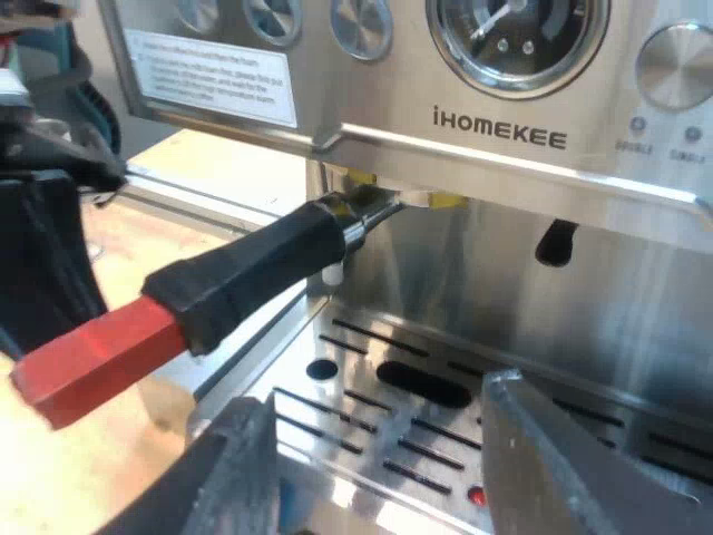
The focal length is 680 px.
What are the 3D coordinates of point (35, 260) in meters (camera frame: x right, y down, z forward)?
(-0.110, -0.007, 0.229)

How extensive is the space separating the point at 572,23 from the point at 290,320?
0.970ft

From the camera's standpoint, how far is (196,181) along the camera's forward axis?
65.8 cm

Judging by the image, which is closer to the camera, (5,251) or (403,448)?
(5,251)

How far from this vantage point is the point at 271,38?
0.700ft

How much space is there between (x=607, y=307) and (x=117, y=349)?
0.238m

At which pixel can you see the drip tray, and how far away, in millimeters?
(368, 412), 364 millimeters

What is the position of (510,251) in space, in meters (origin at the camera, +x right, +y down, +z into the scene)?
(0.075, -0.015, 0.352)

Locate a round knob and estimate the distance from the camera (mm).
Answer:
[674, 61], 158 mm

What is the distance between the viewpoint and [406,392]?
14.71 inches

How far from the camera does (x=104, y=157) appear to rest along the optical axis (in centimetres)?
29.8

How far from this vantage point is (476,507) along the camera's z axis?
0.315m

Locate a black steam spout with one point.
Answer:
(555, 240)

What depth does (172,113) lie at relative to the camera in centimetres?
25.6

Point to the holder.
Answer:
(251, 268)

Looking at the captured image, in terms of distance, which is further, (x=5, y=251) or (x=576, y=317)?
(x=576, y=317)

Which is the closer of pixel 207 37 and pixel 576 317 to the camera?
pixel 207 37

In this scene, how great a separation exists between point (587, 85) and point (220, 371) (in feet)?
0.946

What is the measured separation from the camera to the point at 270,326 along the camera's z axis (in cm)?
43.1

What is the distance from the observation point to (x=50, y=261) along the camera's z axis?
0.231 meters

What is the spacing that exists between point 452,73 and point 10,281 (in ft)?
0.522
